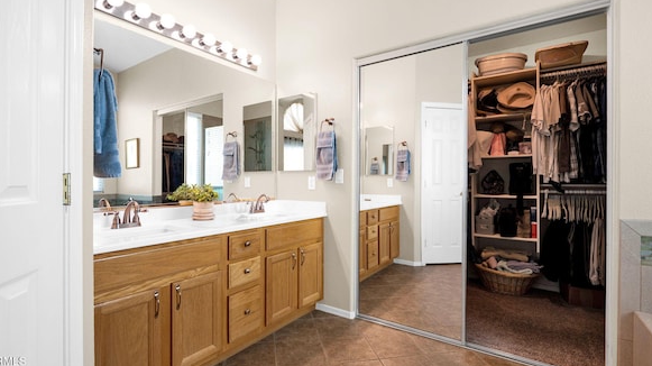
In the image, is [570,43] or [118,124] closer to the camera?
[118,124]

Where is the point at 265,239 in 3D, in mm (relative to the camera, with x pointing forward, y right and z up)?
(2249, -421, -390)

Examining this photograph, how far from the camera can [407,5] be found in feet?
7.85

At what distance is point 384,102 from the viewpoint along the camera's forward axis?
8.67 feet

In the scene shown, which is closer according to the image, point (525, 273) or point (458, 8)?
point (458, 8)

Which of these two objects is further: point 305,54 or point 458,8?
point 305,54

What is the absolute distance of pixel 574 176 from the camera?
9.14 feet

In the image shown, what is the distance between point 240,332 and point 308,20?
2.57 m

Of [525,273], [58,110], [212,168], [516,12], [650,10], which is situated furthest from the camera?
[525,273]

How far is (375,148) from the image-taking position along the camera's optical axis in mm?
2689

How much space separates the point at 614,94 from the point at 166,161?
2.70 meters

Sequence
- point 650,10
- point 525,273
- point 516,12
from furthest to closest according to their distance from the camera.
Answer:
point 525,273, point 516,12, point 650,10

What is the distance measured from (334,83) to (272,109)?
26.3 inches

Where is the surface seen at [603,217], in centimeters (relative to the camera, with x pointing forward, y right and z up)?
(291, 240, -29)

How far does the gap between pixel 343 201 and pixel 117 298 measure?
68.3 inches

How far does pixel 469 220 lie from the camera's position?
11.5 feet

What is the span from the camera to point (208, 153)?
253cm

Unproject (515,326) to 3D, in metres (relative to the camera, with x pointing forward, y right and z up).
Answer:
(2.60, 1.47, -1.11)

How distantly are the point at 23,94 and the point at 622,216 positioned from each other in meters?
2.52

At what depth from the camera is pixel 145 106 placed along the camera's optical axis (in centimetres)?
209

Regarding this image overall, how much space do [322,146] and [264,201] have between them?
0.73 meters

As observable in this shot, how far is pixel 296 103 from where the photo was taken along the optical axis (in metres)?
2.97

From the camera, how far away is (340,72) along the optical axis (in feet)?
8.97
